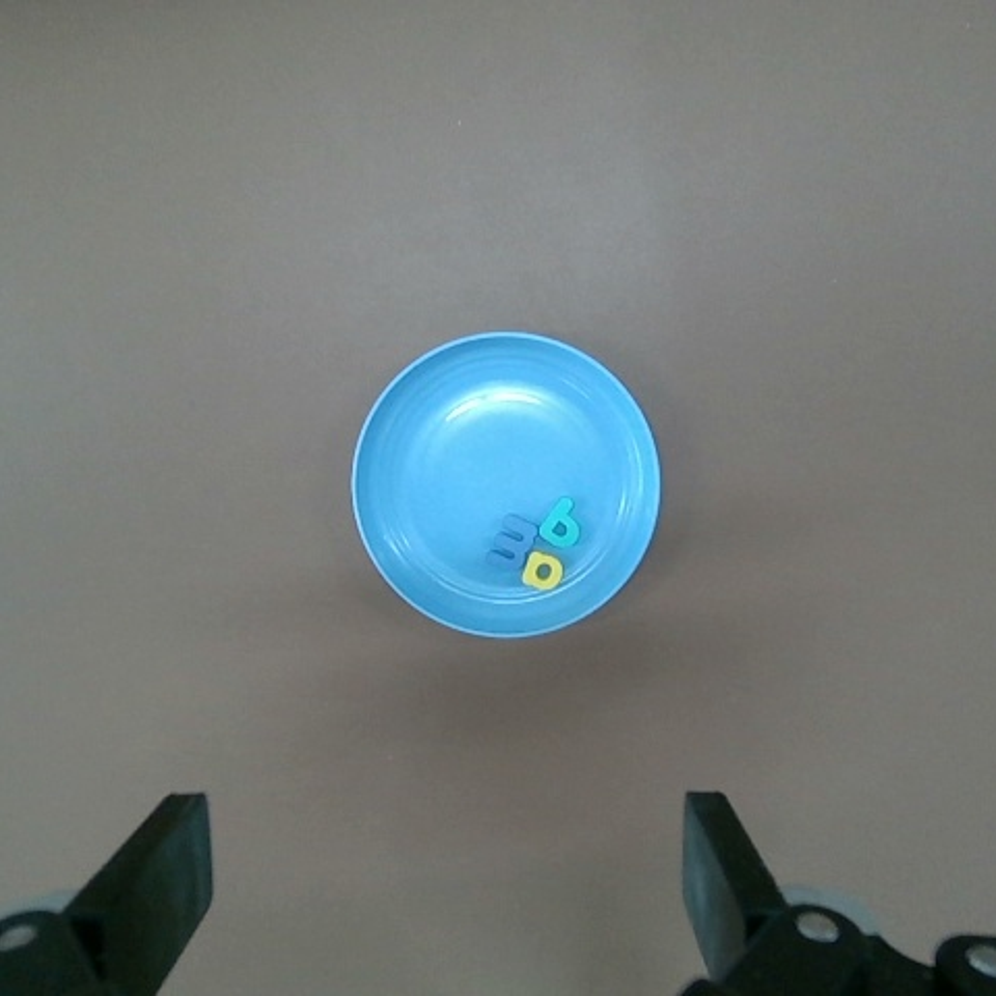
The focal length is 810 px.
### Is the blue plate more than 40 cm wide, edge to edge?
a: Yes b: No
b

